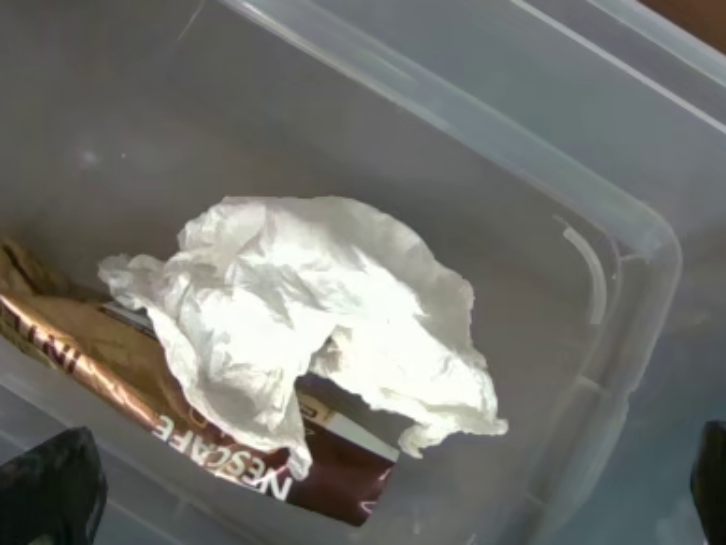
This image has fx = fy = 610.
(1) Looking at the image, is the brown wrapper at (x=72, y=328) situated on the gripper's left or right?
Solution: left
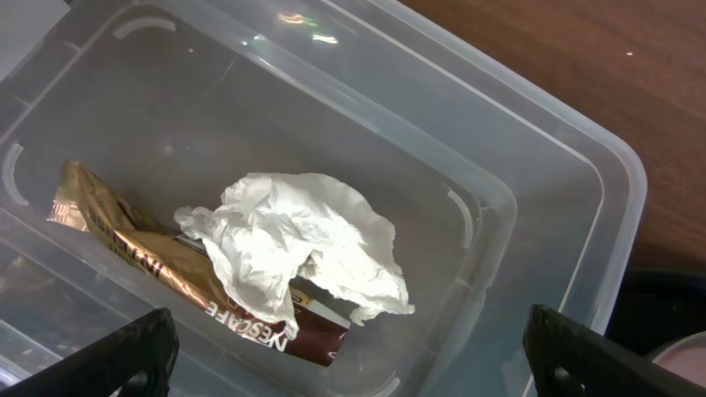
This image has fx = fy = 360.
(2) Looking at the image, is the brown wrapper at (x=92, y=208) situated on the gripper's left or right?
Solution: left
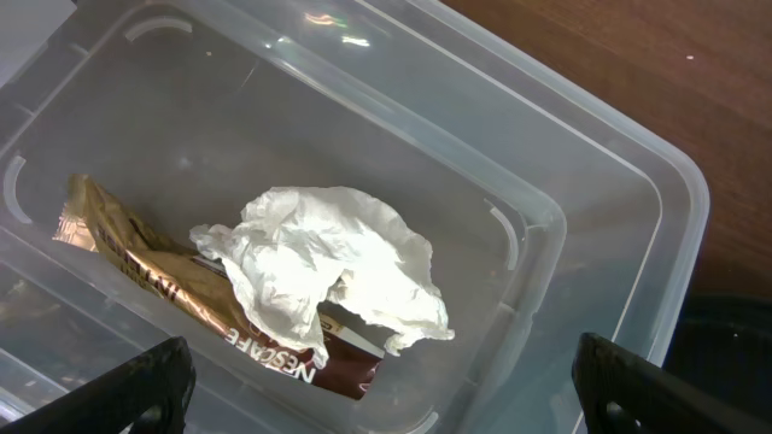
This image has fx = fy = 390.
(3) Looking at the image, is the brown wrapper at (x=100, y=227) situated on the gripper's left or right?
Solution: left
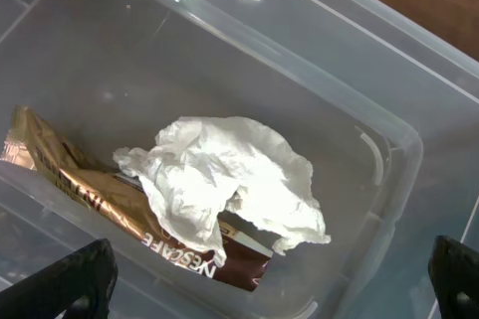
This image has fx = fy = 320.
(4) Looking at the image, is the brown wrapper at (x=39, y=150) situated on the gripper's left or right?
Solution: left
